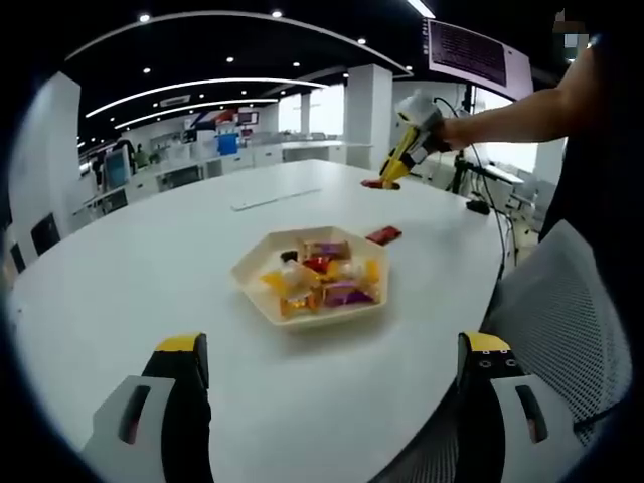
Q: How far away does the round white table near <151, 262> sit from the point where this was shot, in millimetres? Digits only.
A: 308
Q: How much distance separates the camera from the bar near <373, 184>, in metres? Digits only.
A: 0.400
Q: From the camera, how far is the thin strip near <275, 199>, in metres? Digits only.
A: 0.596
